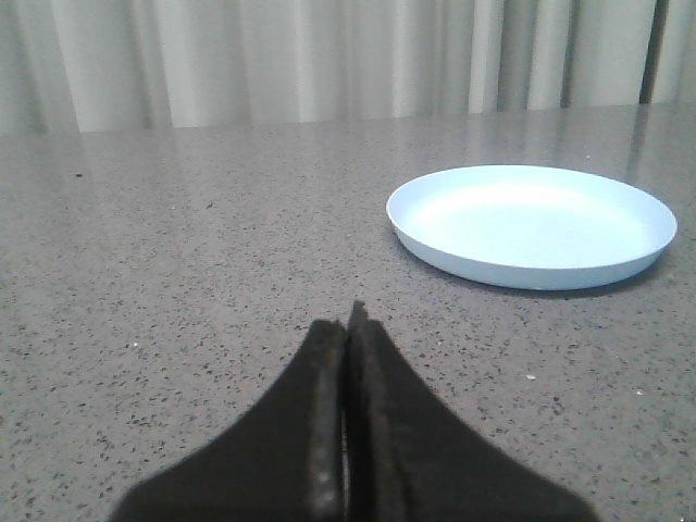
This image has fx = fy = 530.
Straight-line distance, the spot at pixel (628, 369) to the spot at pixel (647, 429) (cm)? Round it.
4 cm

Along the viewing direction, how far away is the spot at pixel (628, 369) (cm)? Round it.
24 cm

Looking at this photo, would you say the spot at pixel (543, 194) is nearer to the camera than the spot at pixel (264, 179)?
yes

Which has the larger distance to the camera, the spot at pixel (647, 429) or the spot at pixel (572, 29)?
the spot at pixel (572, 29)

